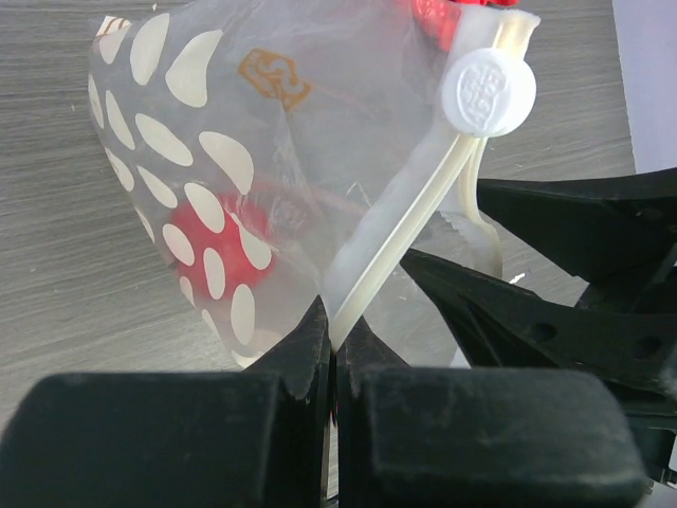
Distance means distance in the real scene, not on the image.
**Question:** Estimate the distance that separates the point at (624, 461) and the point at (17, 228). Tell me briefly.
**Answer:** Somewhere around 0.393 m.

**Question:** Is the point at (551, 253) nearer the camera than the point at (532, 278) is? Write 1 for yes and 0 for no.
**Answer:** 1

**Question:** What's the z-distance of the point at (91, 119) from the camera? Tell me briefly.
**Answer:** It's roughly 0.334 m from the lens.

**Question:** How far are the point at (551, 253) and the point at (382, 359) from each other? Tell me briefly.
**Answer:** Somewhere around 0.157 m.

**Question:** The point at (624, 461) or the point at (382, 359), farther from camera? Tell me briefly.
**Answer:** That's the point at (382, 359).

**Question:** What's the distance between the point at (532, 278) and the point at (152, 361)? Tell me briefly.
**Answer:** Around 0.456 m, point to point.

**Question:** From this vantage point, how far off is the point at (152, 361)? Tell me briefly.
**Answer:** Maybe 0.355 m.

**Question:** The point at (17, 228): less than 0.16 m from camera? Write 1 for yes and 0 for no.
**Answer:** 0

